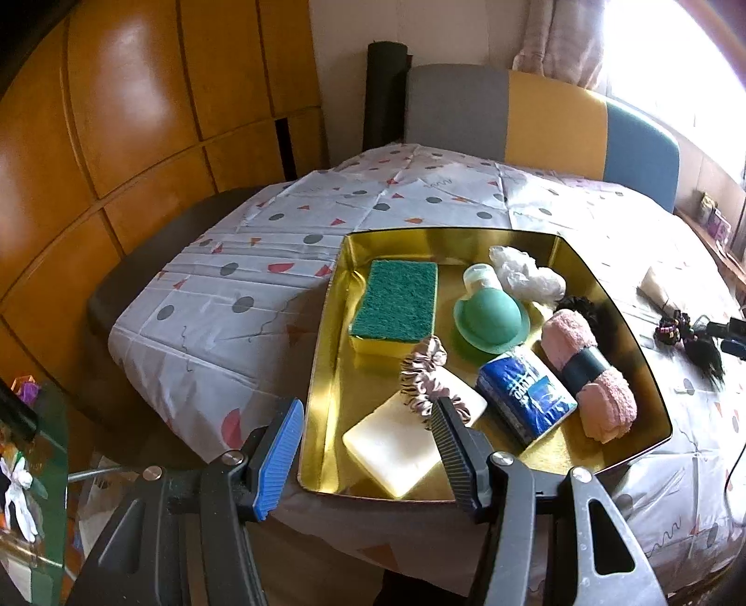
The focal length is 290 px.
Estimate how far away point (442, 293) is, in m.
0.301
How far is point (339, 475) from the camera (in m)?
0.186
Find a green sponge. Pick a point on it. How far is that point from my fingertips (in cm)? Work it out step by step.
Where the fingertips would meet: at (366, 400), depth ≈ 13.1 cm
Green sponge: at (397, 303), depth ≈ 25.5 cm
Forward = object depth − fingertip depth = 25.5 − 13.1 = 12.4 cm
Right of the fingertips ≈ 2.7 cm
Down from the fingertips ≈ -5.4 cm
Straight-line distance = √(forward² + right² + down²) = √(12.4² + 2.7² + (-5.4)²) = 13.8 cm
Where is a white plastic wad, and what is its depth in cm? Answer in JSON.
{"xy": [527, 275], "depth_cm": 24.8}
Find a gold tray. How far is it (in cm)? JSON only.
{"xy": [327, 336], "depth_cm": 22.8}
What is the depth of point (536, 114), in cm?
63.3
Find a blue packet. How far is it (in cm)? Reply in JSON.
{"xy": [522, 396], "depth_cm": 18.1}
